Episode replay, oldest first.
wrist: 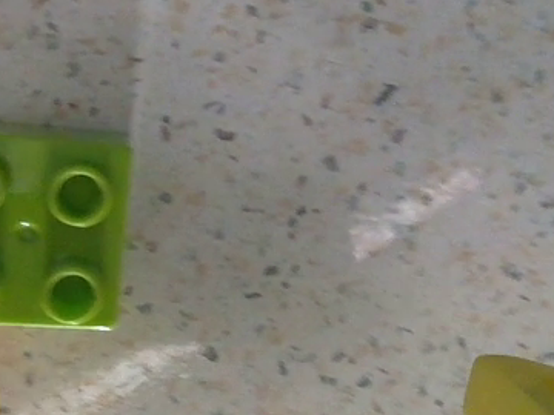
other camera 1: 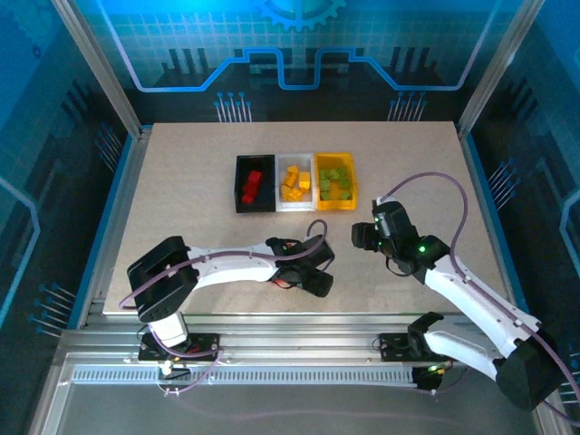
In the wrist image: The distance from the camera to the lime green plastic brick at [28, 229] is 0.092 m.
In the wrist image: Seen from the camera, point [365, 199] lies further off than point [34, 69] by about 0.022 m.
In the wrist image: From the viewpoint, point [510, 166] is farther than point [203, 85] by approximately 0.021 m.
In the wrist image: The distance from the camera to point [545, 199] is 0.139 m.
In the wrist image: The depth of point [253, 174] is 0.121 m.
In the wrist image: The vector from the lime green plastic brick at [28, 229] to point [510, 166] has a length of 0.100 m.
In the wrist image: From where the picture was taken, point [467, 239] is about 0.136 m away.
